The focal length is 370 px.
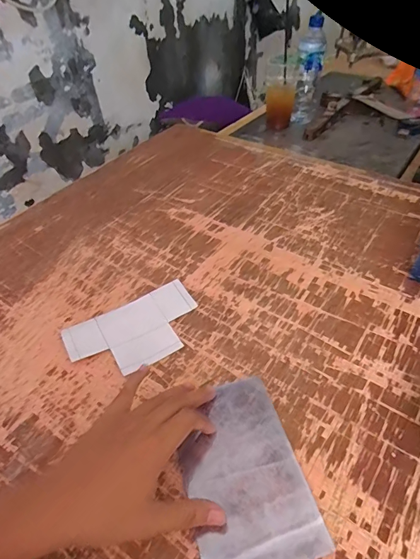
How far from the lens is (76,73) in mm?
1070

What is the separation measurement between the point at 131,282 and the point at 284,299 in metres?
0.221

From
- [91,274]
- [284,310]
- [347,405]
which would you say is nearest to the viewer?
[347,405]

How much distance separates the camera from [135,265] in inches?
22.43

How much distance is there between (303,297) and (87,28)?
1.033 m

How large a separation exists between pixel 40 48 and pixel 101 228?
2.173 feet

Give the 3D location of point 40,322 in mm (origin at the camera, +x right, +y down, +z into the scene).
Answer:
(-227, 58, 498)

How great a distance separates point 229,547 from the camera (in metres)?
0.309

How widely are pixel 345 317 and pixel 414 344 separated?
0.270 feet

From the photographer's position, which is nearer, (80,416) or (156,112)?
(80,416)

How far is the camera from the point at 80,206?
2.274 ft

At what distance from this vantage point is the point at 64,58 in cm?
102.9

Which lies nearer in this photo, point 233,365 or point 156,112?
point 233,365

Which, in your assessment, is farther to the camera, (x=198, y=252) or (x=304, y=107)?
(x=304, y=107)

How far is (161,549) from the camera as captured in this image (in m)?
0.313

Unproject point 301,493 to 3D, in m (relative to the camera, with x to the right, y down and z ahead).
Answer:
(0.082, 0.192, 0.334)

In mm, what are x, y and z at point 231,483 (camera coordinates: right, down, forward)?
(19, 188, 343)

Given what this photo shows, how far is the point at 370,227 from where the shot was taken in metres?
0.614

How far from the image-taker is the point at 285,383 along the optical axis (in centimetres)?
41.5

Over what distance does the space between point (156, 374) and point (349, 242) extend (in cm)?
36.5

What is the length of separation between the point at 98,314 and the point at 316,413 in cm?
30.1

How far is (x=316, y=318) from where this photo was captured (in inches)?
18.89

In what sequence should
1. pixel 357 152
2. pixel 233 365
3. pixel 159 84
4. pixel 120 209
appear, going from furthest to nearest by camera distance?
pixel 159 84, pixel 357 152, pixel 120 209, pixel 233 365
